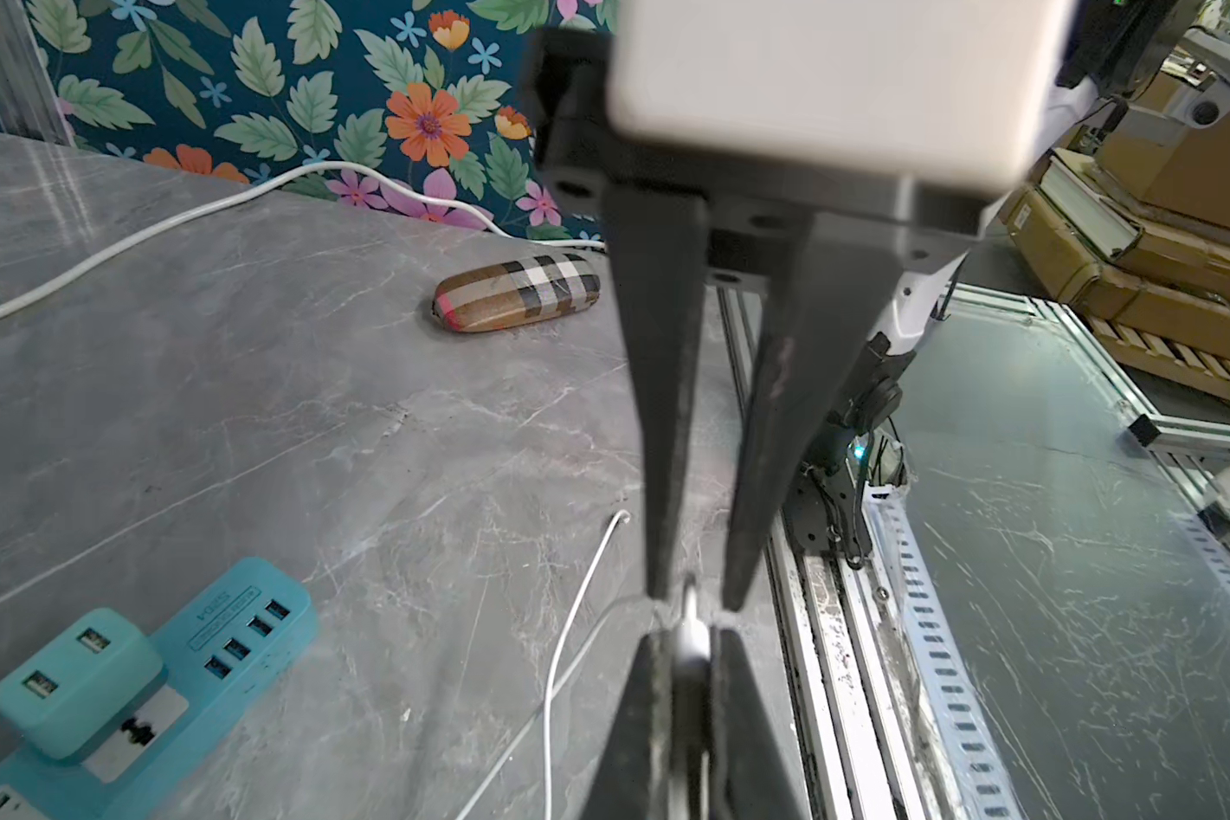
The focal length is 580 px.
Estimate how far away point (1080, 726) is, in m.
0.425
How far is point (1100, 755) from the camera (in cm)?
41.2
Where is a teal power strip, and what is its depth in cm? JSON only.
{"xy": [251, 636], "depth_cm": 30.4}
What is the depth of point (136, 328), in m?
0.448
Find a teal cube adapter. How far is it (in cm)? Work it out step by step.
Pixel: (74, 678)
Opposite edges: (46, 645), (113, 722)
Size in pixels = sqrt((113 - 46)^2 + (722 - 645)^2) = 102 px
Physical size ≈ 4.2 cm
Depth = focal length * physical size / size in pixels = 580 * 4.2 / 102 = 23.9 cm
